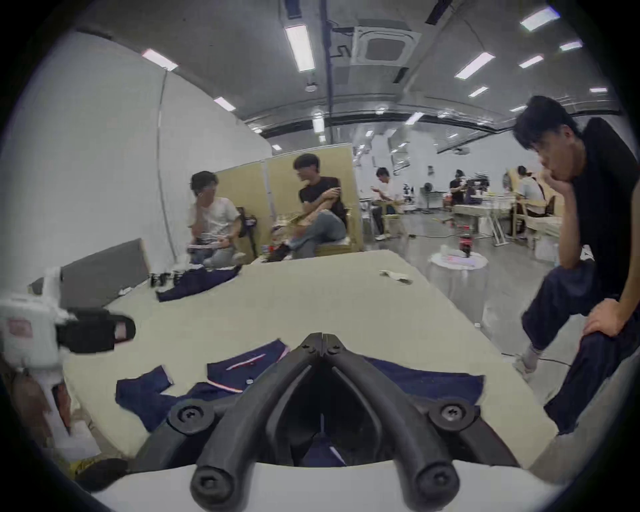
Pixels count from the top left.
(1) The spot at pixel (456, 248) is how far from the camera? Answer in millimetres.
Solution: 2265
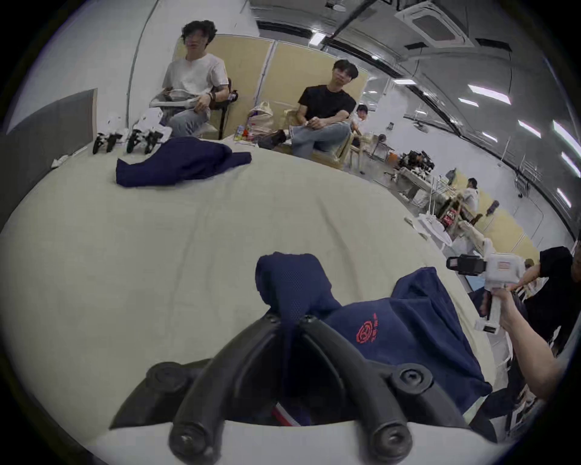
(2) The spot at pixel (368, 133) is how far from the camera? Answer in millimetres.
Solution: 2521
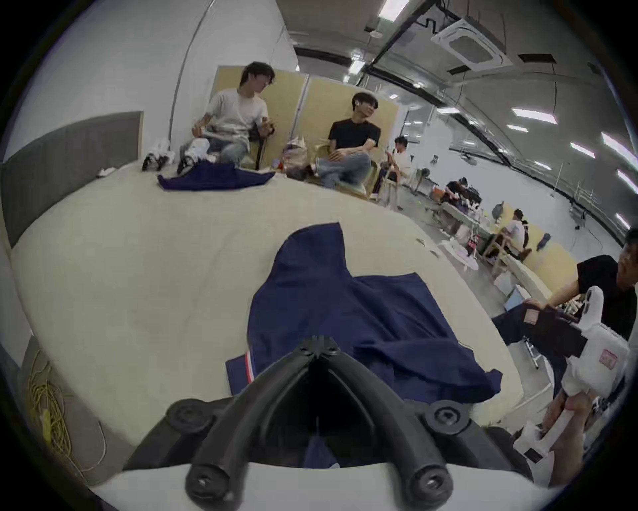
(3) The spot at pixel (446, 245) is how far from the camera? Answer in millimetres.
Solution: 1008
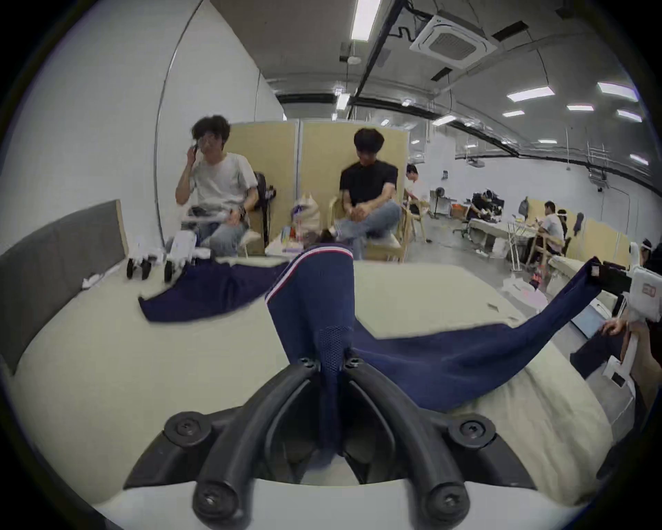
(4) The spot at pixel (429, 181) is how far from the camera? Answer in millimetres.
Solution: 6446
